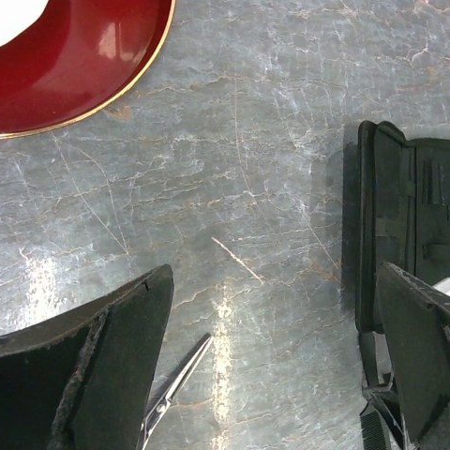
- Is the gripper more to the left than the red plate at (88, 49) is?
- no
- Approach-axis distance from fingertips to the red plate at (88, 49), please.
- approx. 22.0 cm
